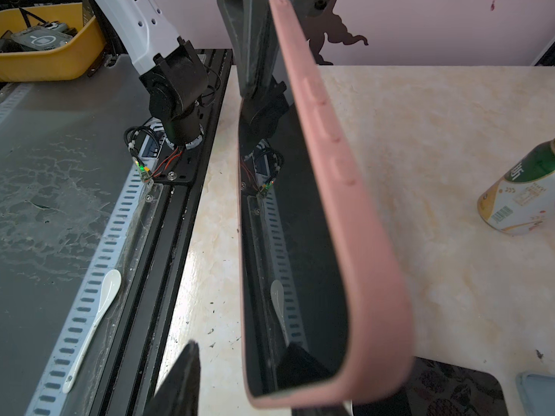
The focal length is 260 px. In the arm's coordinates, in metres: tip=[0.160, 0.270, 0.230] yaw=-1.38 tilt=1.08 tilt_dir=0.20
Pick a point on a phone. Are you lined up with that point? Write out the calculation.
Phone: pixel (322, 372)
Where the gripper would land if lowered vertically: (247, 386)
Offset right in the image ≈ 0.016 m
Offset up in the image ≈ -0.008 m, ignoring height (the point only appears above the landing spot because of the viewpoint)
Image right, in the arm's axes = (cos(yaw), sin(yaw)) = (cos(-1.38), sin(-1.38)) = (0.190, -0.982)
Image up, in the arm's axes = (-sin(yaw), cos(yaw)) = (0.982, 0.190)
Move = offset right × image right + offset up × image up = 0.016 × (0.190, -0.982) + (-0.008) × (0.982, 0.190) = (-0.005, -0.017) m
New position = tip + move = (0.160, 0.270) + (-0.005, -0.017) = (0.155, 0.253) m
Length of the move = √((-0.005)² + (-0.017)²) = 0.018 m
Lined up (within 0.02 m)? 0.018 < 0.02, so yes
